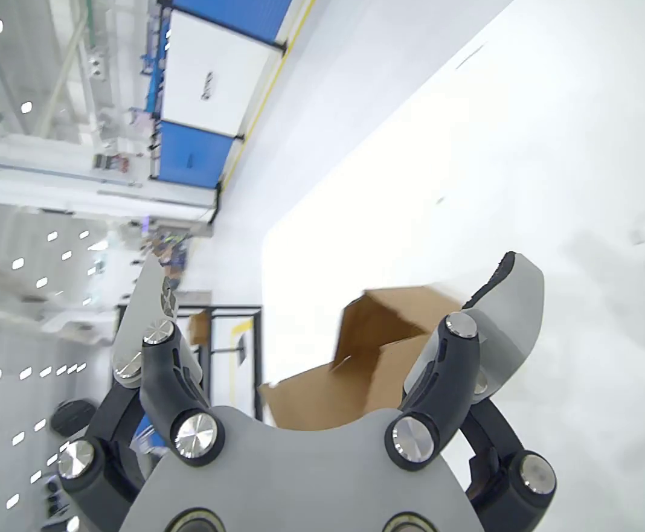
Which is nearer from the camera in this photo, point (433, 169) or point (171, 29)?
point (433, 169)

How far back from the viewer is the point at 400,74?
1.264 meters

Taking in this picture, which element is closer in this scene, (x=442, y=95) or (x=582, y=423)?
(x=582, y=423)

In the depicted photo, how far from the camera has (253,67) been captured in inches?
103.16

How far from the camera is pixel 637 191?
0.165 meters

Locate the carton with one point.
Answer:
(369, 362)

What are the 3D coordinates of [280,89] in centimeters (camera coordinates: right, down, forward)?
(-42.0, -168.6, 265.7)

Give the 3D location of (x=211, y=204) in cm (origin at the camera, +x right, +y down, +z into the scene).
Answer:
(-161.1, -85.8, 412.5)

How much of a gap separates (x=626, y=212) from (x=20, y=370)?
6.874 m

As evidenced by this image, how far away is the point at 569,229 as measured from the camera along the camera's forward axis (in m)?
0.200

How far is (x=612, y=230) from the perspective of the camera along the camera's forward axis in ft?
0.582

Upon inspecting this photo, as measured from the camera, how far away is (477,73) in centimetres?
26.0

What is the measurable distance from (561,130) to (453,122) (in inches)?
4.23

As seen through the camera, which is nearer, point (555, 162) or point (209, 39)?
point (555, 162)

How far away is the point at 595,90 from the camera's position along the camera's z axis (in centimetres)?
18.0

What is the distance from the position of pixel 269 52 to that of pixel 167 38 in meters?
0.868

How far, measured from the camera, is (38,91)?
372.4 centimetres

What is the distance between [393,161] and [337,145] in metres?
1.490
